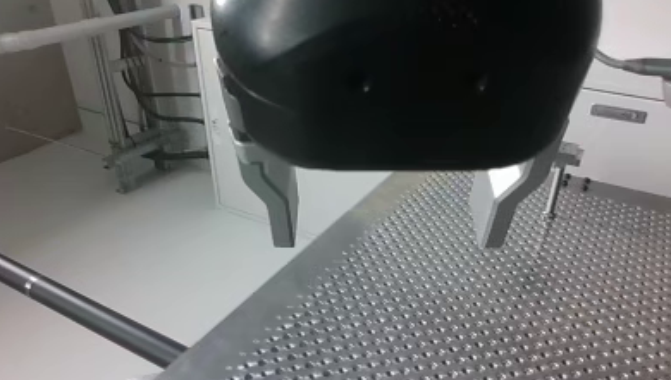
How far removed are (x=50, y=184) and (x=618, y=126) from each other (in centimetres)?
216.3

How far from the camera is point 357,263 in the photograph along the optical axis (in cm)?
63.3

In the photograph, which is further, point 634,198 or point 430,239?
point 634,198

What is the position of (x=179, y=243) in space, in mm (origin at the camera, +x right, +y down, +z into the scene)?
(-563, 194, 1903)

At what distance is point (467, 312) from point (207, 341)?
0.273 meters

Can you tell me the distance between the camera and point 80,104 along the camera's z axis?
2.622 m

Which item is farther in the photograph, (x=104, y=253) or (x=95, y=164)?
(x=95, y=164)

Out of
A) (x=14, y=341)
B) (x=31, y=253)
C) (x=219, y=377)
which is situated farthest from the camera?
(x=31, y=253)

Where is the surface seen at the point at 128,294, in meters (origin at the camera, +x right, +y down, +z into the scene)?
(-0.652, 0.331, 1.654)

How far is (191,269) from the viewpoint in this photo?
176.6 centimetres

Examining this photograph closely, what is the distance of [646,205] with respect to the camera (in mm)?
780

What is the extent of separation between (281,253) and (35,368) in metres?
0.798

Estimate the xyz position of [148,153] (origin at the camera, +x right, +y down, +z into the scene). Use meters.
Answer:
(-0.808, -0.155, 2.301)

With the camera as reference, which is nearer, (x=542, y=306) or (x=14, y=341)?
(x=542, y=306)

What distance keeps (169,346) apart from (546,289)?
1.383 ft

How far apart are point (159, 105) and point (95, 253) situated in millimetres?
735

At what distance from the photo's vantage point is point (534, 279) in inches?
24.11

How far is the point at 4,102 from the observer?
237.5cm

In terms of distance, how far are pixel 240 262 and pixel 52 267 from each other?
621mm

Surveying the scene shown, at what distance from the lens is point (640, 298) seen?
1.916ft

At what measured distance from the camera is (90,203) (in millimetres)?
2147

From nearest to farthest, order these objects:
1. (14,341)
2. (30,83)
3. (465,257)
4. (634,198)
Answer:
(465,257) → (634,198) → (14,341) → (30,83)

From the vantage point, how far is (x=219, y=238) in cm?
193.3
